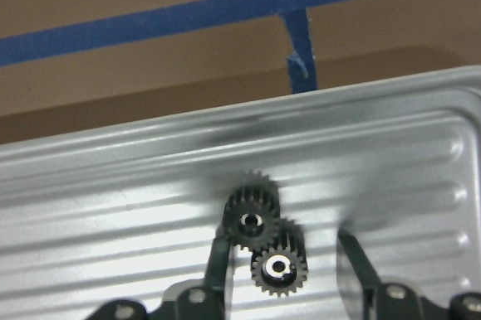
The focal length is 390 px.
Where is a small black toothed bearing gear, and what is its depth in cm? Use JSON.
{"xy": [279, 268], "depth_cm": 14.7}
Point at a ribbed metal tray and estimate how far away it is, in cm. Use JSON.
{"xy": [104, 214], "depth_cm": 15.3}
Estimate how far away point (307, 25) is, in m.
0.138
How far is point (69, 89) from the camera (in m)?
0.145
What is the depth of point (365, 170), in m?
0.147
